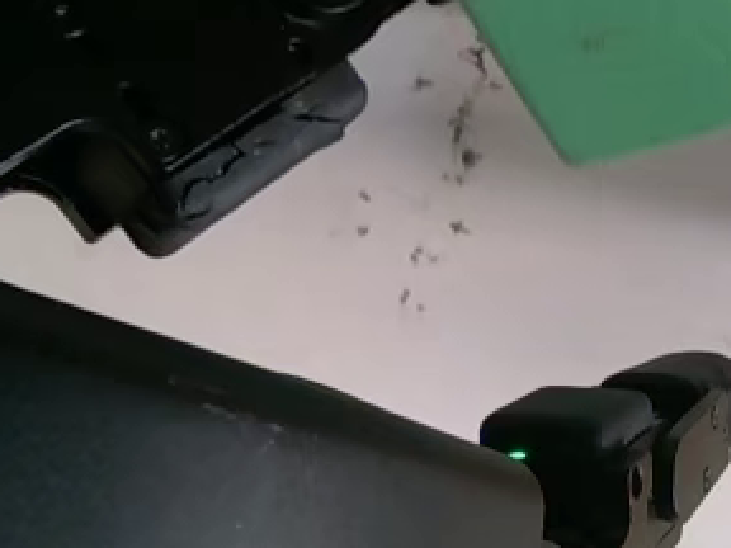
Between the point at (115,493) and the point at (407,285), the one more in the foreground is the point at (115,493).
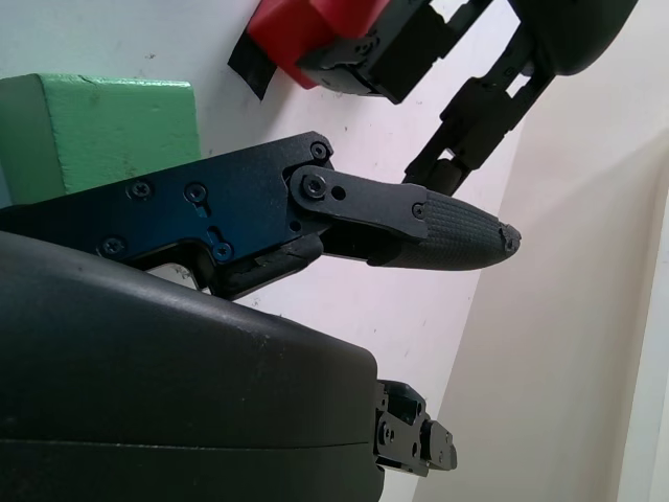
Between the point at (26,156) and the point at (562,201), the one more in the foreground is the point at (26,156).
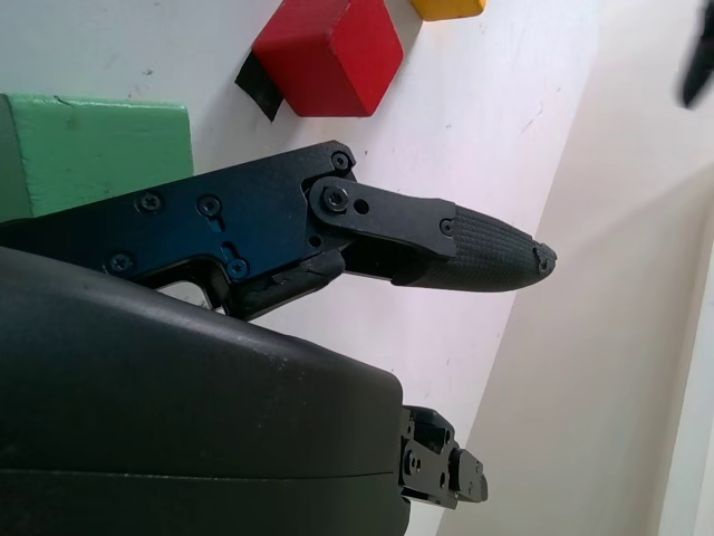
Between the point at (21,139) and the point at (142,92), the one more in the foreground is the point at (21,139).
